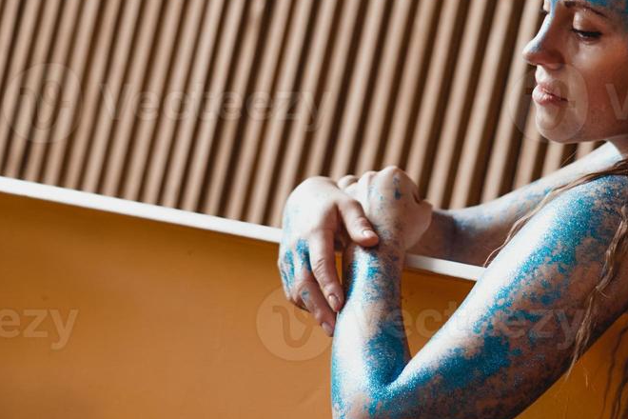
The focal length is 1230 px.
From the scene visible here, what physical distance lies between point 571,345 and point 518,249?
0.34ft

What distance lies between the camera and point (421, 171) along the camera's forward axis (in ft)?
8.51

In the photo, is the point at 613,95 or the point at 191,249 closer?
the point at 613,95

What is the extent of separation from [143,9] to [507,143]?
1056mm

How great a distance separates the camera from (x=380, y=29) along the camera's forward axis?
2.68 m

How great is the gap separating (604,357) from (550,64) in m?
0.32

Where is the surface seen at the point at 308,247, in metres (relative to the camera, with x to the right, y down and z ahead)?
(-0.01, 0.04, 1.34)

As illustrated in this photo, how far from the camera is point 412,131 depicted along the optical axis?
8.67 feet

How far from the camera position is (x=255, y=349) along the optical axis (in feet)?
5.21

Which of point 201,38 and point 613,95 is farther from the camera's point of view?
point 201,38

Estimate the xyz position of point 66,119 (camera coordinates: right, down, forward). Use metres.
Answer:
(-0.62, -0.23, 3.09)

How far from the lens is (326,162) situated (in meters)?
2.72

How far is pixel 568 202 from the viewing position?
1.21 m

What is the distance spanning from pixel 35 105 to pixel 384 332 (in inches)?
82.9

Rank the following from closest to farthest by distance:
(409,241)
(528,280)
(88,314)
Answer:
(528,280), (409,241), (88,314)

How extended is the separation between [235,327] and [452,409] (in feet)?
1.68

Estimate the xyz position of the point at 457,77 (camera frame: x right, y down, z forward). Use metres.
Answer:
(0.30, -0.28, 2.57)

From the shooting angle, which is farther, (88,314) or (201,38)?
(201,38)

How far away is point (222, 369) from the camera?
5.29ft

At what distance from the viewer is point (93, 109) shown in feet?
10.0

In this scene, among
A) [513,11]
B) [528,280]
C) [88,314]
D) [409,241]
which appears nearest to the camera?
[528,280]

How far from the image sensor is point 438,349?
45.7 inches

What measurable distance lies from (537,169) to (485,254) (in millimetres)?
814
